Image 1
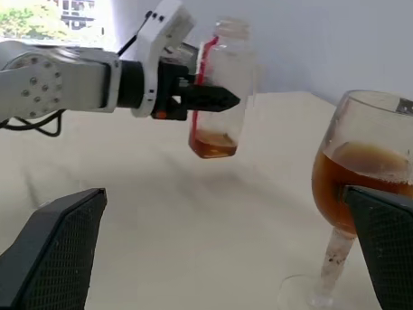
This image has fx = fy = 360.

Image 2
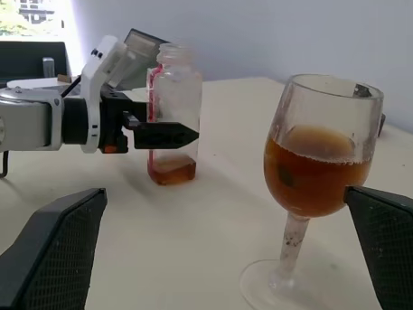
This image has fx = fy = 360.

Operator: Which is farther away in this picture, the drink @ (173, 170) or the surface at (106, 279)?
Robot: The drink @ (173, 170)
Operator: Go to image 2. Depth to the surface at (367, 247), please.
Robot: 3.7 inches
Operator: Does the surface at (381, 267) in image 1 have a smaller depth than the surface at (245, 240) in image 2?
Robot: Yep
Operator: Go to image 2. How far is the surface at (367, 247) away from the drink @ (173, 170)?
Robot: 13.7 inches
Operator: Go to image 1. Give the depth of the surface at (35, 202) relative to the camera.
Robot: 15.0 inches
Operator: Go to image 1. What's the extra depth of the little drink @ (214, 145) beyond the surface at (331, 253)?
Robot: 5.4 inches
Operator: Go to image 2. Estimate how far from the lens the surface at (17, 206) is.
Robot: 14.8 inches
